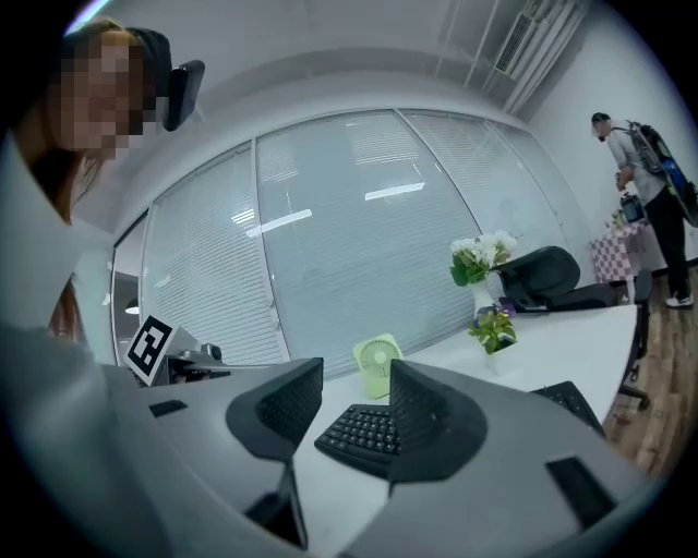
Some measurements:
What distance is there between pixel (269,327) and pixel (218,154), in millimetres? Answer: 1263 millimeters.
Going by depth from the camera, is pixel (269,327) the nearer one relative to pixel (301,185)? Yes or no? Answer: Yes.
please estimate depth for pixel (224,266)
Measure in millimetres. Answer: 648 millimeters.
farther from camera: pixel (444,261) or pixel (218,154)? Answer: Pixel (218,154).
depth from camera for pixel (254,149)
Measure in millimetres. Answer: 799 millimeters.
Distance of pixel (239,166) from the lens, in millimetres? Answer: 782 millimeters.
